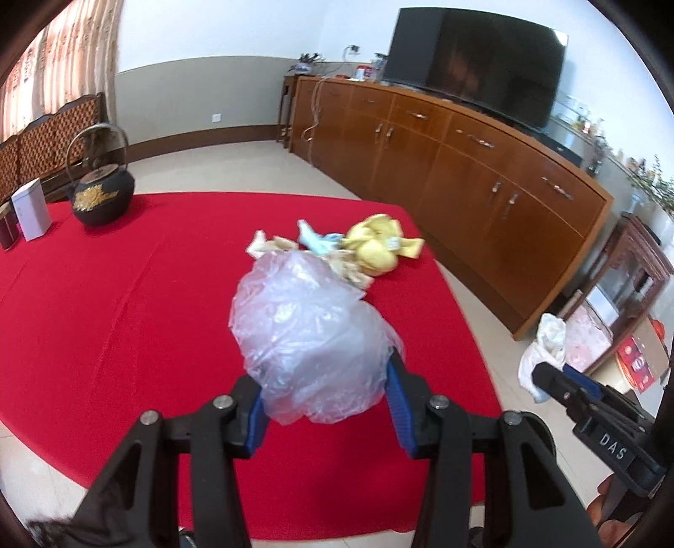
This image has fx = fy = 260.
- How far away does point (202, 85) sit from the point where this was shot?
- approx. 161.1 cm
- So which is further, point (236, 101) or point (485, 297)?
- point (236, 101)
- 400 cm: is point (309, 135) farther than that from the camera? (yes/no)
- no
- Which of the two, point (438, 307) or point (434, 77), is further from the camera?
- point (434, 77)
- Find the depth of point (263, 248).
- approx. 29.8 cm
